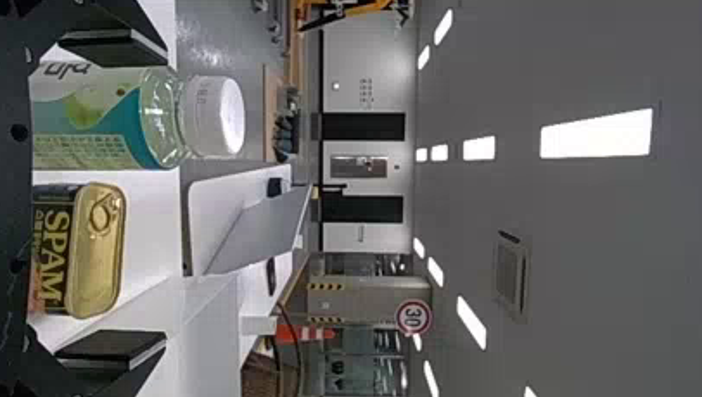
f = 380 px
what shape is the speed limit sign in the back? The sign is round.
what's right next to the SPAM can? a bottle with a white cap
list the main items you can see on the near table a drink bottle and a SPAM can
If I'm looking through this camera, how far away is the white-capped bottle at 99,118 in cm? 18 cm
